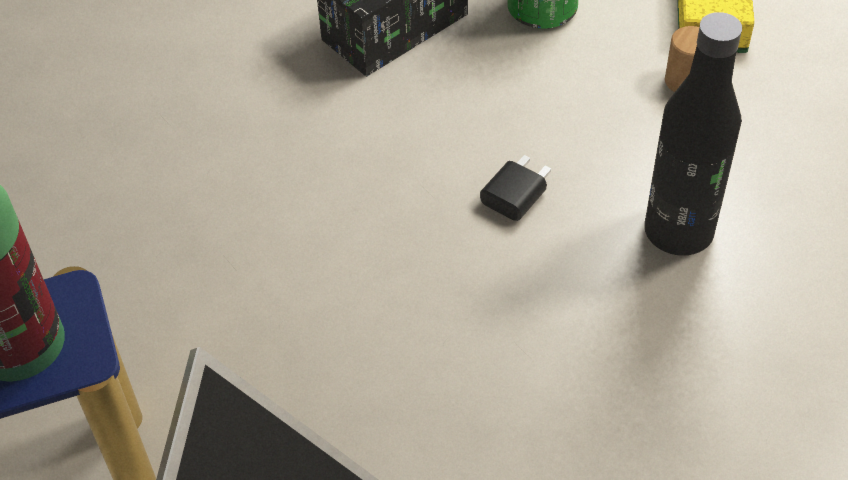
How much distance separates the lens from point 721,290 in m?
1.085

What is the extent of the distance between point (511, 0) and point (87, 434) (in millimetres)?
577

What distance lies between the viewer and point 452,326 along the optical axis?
42.09 inches

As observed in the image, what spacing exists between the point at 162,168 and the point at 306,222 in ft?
0.487

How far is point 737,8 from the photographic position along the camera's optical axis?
123.9 cm

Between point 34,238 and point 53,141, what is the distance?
4.47 inches

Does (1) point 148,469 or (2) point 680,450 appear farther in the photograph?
(2) point 680,450

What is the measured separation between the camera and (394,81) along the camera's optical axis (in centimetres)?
124.5

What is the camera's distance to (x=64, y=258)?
1.122 m

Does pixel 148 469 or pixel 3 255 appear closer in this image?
pixel 3 255

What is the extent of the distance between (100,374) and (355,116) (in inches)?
17.89

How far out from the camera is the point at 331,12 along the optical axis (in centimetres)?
123.2

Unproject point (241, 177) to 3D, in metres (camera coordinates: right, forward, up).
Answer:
(-0.163, 1.174, 0.056)

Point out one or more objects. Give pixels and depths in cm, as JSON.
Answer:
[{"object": "charger", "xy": [514, 189], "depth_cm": 113.2}]

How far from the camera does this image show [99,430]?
0.867 metres

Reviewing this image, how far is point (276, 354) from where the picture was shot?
1056mm

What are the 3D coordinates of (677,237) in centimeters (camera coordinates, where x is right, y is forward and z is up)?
(21.0, 109.1, 0.2)
